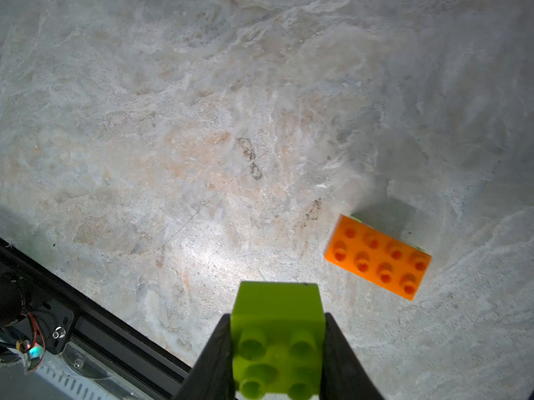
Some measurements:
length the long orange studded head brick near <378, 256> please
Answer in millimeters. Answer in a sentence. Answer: It measures roughly 64 millimetres.
